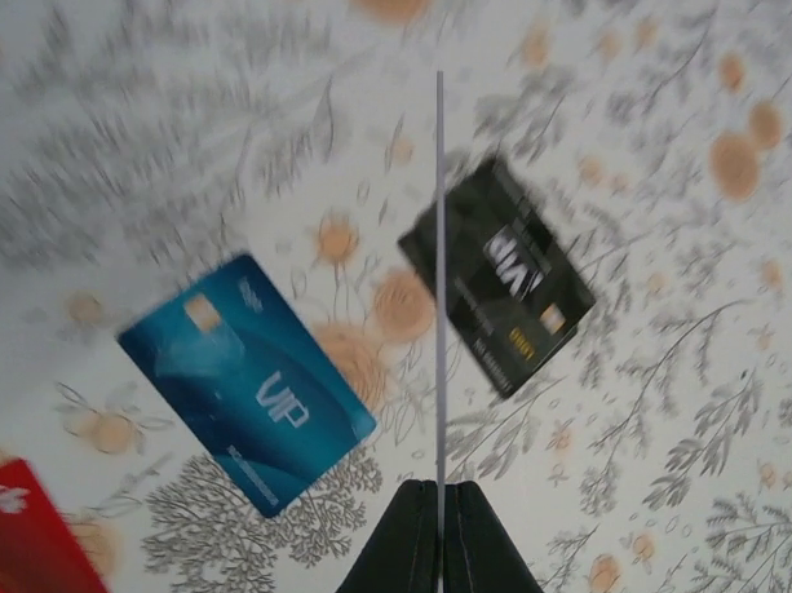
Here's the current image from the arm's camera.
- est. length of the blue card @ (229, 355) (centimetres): 8
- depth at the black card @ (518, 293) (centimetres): 25
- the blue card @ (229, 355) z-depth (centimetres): 20
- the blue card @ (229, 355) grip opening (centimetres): 5
